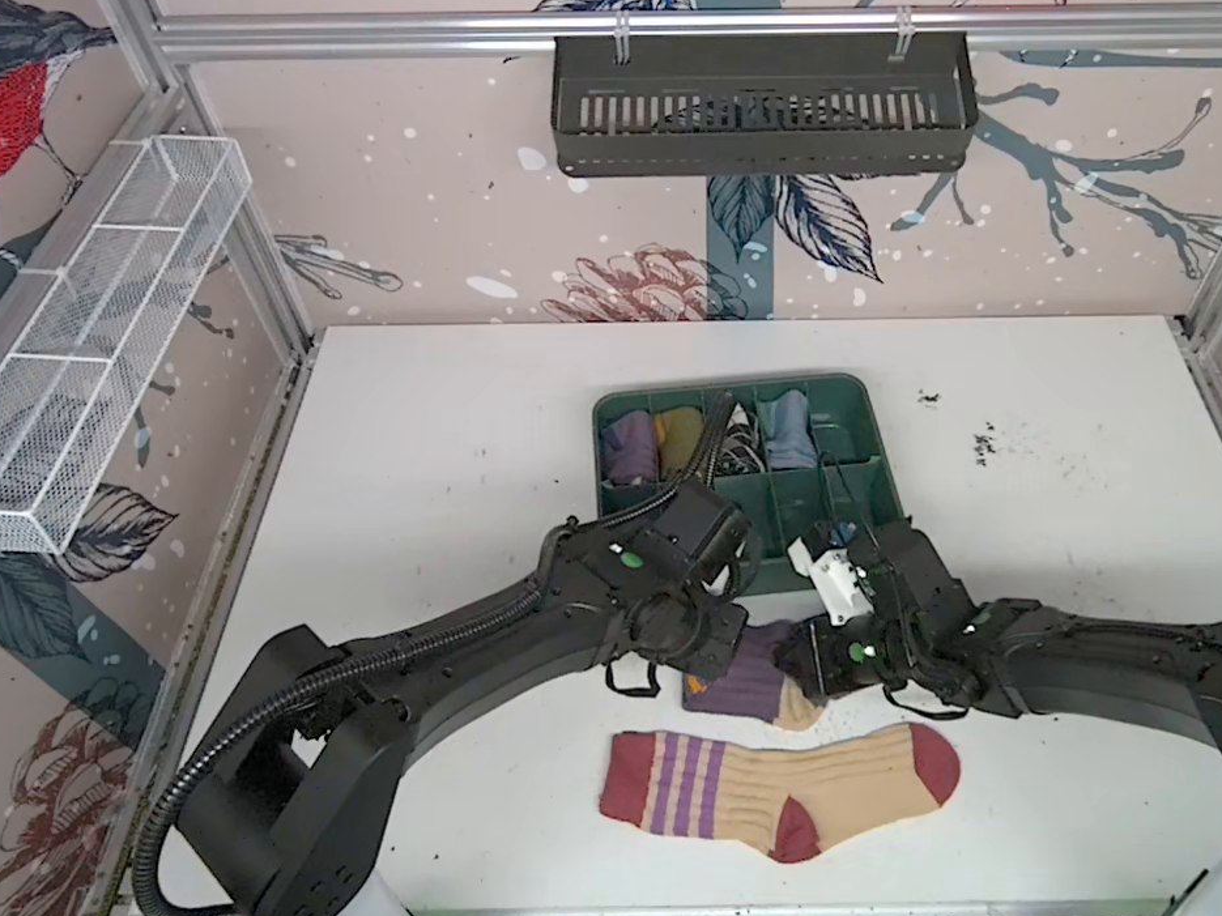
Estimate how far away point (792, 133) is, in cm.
106.6
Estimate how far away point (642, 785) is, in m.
0.851
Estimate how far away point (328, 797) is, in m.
0.437
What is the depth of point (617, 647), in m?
0.613
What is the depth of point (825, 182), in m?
1.117
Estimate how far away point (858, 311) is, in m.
1.250
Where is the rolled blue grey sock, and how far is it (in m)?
(791, 444), 1.021 m
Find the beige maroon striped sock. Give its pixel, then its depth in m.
(790, 801), 0.844 m
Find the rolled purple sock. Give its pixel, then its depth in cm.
(637, 443), 102.3 cm
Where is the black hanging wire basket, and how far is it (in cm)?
(729, 113), 107.4 cm
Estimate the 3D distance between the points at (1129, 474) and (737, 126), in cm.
59.8
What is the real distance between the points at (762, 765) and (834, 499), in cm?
27.4
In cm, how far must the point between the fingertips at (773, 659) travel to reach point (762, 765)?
9.5
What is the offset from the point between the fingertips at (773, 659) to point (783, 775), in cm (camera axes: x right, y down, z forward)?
0.7, 9.5, -3.9
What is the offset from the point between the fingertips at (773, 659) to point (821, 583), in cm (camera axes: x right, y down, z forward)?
3.9, -8.2, -5.7
